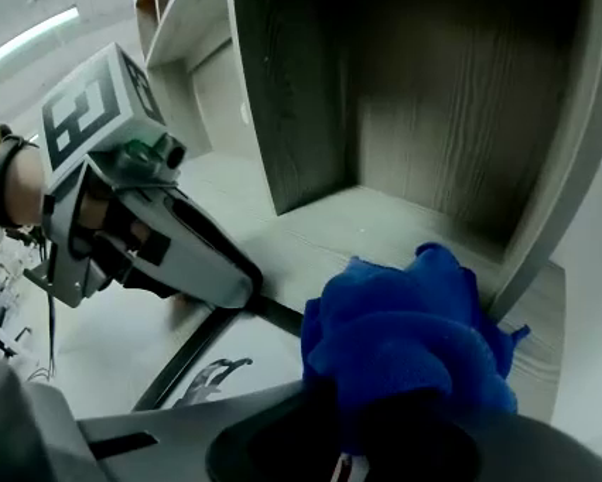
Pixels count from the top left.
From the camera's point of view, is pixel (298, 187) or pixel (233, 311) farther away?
pixel (298, 187)

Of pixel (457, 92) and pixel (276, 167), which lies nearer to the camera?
pixel (457, 92)

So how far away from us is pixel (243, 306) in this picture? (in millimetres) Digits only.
148

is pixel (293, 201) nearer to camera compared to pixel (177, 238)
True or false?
false

